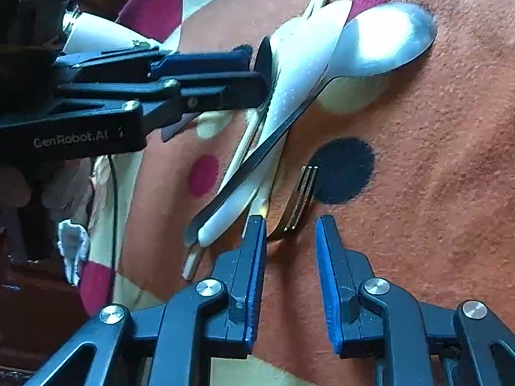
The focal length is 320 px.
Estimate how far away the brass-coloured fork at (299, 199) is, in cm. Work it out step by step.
Real span ≈ 3.7 cm
Edges: (279, 239), (316, 166)
Apparent span = √((316 − 279)² + (239 − 166)²) = 82 px
Depth = focal length × real span / apparent span = 320 × 3.7 / 82 = 14.4 cm
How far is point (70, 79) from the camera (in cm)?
13.9
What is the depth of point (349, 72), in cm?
13.5
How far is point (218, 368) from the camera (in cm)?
13.8
